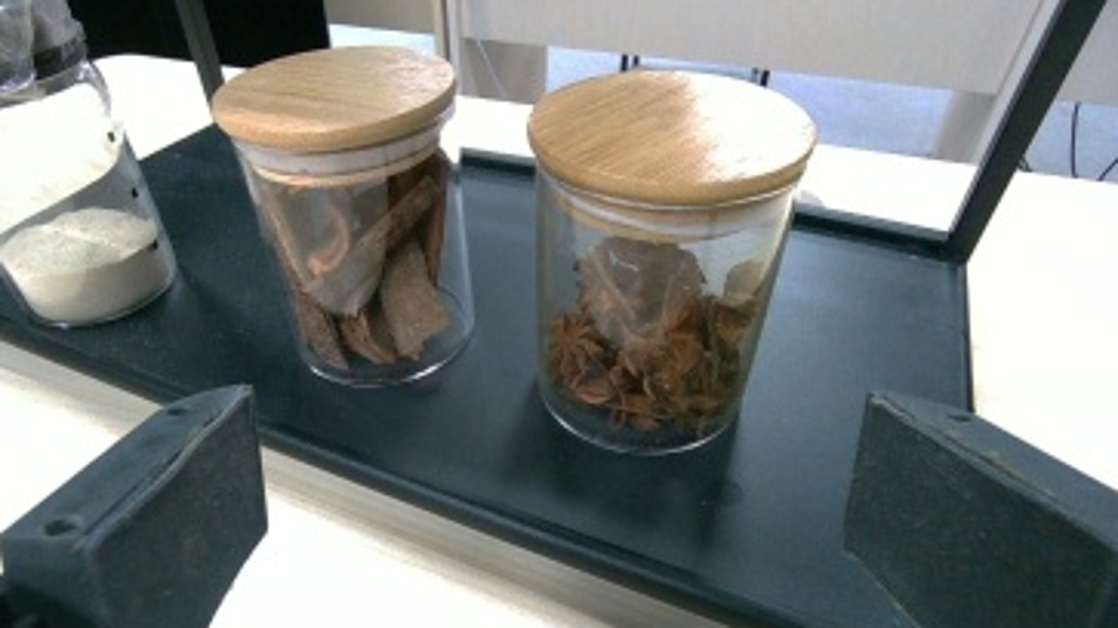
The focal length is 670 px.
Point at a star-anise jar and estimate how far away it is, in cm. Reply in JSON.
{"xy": [672, 149], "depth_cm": 15.0}
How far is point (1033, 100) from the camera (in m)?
0.22
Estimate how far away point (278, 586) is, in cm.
17.9
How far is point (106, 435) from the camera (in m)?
0.22
